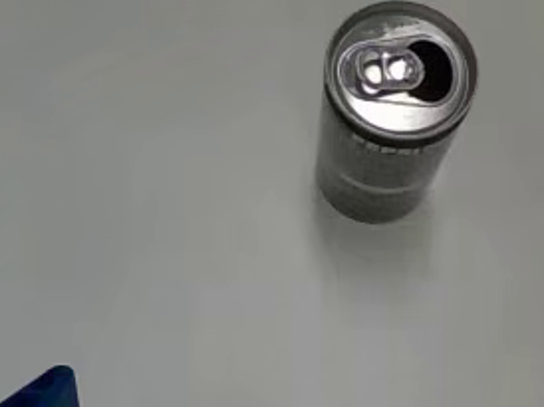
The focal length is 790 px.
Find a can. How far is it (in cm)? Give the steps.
Pixel: (394, 118)
Edges: (322, 107), (462, 119)
Size in pixels = sqrt((462 - 322)**2 + (119 - 107)**2) = 141 px
Real size ~ 4.7 cm
Distance from the camera = focal length * real size / size in pixels = 790 * 4.7 / 141 = 26.3 cm
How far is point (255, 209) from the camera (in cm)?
33.6
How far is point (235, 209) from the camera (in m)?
0.334
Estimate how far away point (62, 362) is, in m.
0.302
